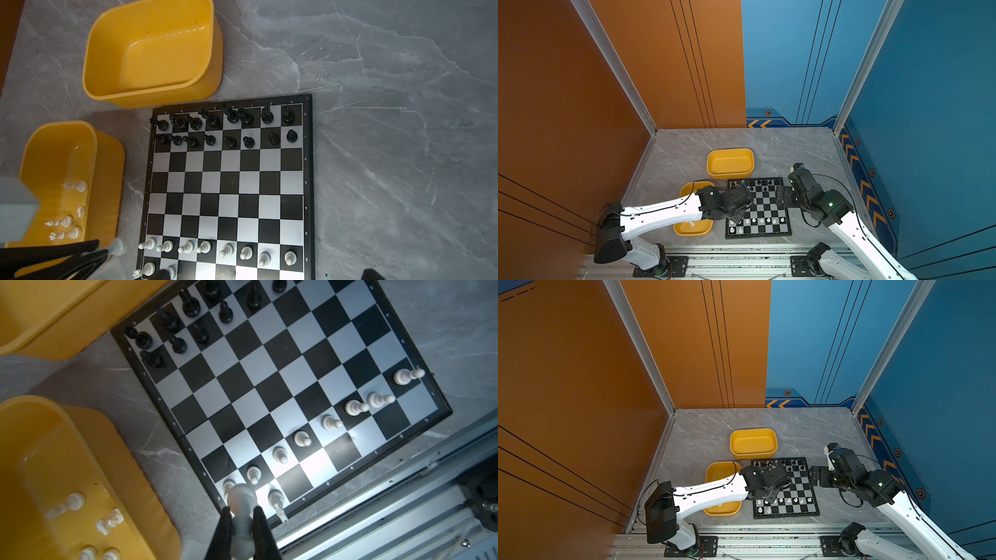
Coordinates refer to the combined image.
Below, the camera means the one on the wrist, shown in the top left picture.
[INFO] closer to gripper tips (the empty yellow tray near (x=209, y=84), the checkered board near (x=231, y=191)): The checkered board.
